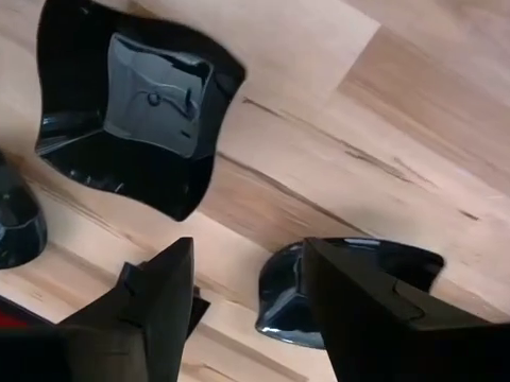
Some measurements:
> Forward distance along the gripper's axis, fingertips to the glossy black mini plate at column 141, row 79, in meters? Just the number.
0.079
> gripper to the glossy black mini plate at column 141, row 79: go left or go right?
left
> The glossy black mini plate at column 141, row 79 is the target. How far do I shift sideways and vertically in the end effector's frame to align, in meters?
0.049 left, then 0.048 up
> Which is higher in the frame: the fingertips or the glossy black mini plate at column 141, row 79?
the glossy black mini plate at column 141, row 79
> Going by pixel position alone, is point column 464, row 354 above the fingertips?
no
